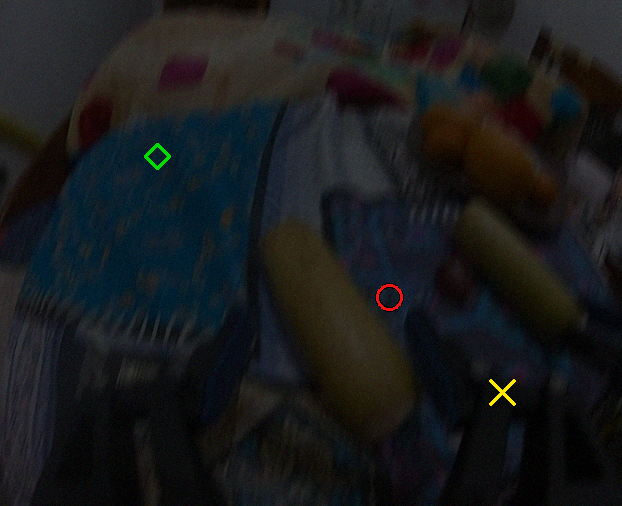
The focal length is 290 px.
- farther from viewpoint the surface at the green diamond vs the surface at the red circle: surface at the green diamond
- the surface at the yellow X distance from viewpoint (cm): 5.9
